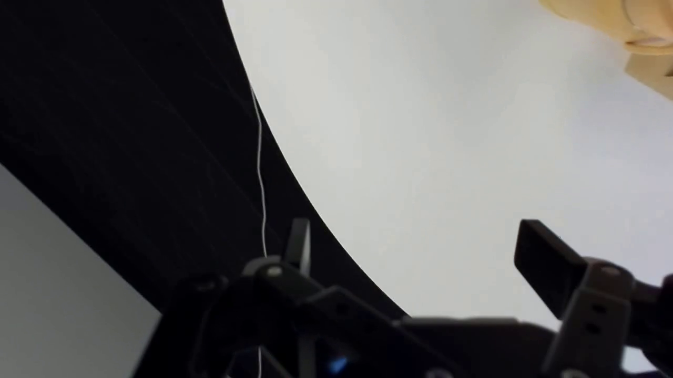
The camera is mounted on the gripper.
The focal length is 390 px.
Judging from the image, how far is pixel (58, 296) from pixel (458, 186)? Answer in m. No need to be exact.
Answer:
approx. 2.0 m
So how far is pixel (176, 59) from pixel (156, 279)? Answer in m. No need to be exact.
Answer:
approx. 1.3 m
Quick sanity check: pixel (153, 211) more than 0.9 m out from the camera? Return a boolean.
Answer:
true
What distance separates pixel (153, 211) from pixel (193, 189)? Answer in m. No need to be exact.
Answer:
approx. 0.3 m
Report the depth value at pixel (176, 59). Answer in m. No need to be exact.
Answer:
approx. 1.5 m
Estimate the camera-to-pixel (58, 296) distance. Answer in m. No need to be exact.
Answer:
approx. 1.8 m
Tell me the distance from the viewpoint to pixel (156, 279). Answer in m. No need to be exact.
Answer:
approx. 2.2 m
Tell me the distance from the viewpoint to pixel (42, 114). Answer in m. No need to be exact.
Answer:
approx. 1.7 m
